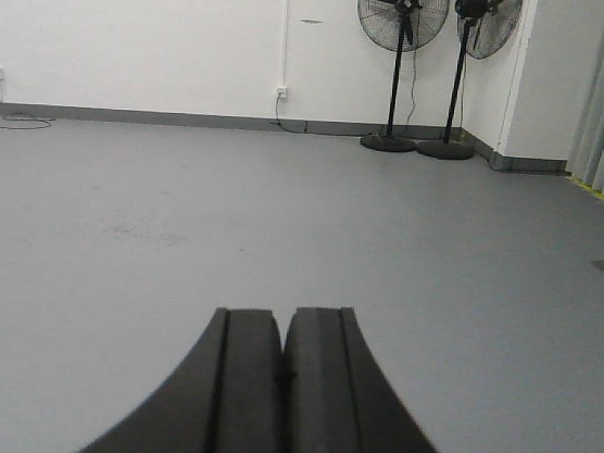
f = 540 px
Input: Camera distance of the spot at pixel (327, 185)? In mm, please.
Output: 3060 mm
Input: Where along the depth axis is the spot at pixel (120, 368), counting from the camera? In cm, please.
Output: 149.9 cm
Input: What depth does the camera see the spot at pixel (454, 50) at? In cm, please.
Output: 392.4 cm
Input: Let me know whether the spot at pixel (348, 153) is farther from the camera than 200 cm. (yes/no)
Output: yes
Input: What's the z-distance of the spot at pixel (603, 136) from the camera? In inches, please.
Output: 123.7 in
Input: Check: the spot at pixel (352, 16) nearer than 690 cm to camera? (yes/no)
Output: yes
